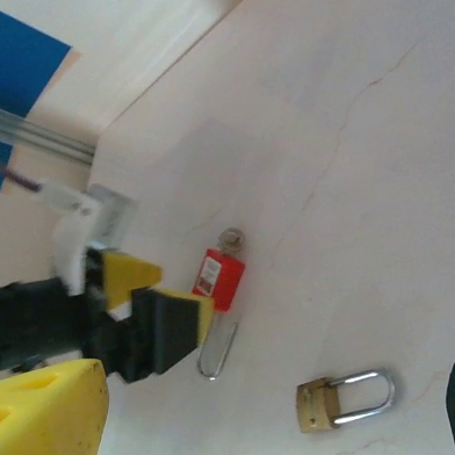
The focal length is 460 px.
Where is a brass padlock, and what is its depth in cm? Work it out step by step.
Location: (317, 399)
Endpoints: (340, 378), (351, 421)
Size in pixels = sqrt((351 - 340)**2 + (421 - 378)**2) = 44 px
Physical size ~ 2.5 cm
Depth = focal length * physical size / size in pixels = 460 * 2.5 / 44 = 26.1 cm
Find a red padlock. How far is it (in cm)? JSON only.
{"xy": [219, 275], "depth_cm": 38.9}
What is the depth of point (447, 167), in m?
0.271
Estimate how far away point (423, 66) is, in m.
0.308
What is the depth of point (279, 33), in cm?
46.9
